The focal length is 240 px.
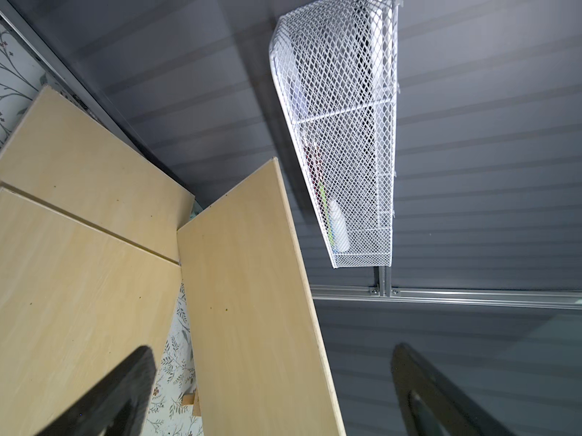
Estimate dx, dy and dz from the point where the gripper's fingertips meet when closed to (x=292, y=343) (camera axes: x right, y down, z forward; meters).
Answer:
(0.009, 0.095, 0.210)

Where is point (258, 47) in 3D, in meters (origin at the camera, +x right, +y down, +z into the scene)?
(-0.045, -0.215, 0.325)

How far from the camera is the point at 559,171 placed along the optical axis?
41.3 cm

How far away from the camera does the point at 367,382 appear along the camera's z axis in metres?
0.71

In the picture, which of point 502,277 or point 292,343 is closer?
point 292,343

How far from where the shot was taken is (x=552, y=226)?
506 millimetres

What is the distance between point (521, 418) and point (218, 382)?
0.69m

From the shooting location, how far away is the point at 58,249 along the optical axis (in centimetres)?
29.0

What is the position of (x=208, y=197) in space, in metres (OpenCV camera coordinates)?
(-0.204, -0.046, 0.585)

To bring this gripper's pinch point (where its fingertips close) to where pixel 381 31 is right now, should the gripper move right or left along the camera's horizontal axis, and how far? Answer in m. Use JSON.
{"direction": "right", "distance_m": 0.099}

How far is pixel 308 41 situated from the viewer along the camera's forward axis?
0.924 feet

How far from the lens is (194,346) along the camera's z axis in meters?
0.42

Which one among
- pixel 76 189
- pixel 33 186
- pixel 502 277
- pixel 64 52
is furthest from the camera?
pixel 502 277

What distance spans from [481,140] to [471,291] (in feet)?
1.70

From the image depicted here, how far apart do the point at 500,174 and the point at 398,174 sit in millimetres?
152

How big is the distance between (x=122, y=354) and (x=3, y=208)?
242 millimetres

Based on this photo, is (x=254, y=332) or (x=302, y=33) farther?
(x=254, y=332)

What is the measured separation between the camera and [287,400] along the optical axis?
0.30 meters

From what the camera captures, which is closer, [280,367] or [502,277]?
[280,367]

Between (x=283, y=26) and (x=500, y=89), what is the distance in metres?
0.28

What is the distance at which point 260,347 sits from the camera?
0.33 metres

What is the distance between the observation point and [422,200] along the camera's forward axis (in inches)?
19.55

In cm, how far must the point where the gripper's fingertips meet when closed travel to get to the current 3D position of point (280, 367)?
25.2

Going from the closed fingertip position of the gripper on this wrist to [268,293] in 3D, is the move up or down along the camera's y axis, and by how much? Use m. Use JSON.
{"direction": "down", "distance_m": 0.047}

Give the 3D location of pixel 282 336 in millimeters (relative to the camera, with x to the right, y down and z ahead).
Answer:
(-13, 144, 315)

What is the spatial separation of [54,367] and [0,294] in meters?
0.10

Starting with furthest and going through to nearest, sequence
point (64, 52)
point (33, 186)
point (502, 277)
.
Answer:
point (502, 277), point (64, 52), point (33, 186)
